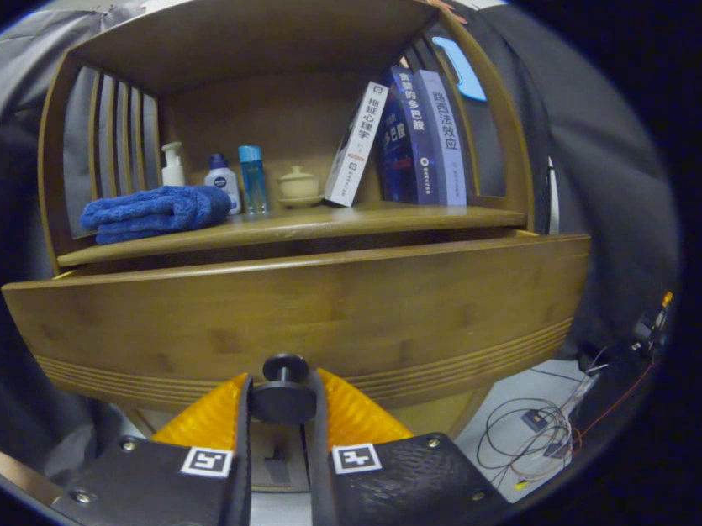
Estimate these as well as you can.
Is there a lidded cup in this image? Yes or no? yes
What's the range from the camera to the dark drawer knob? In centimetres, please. approx. 11.4 cm
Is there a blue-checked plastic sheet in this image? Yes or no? no
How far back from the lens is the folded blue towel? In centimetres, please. approx. 24.0 cm
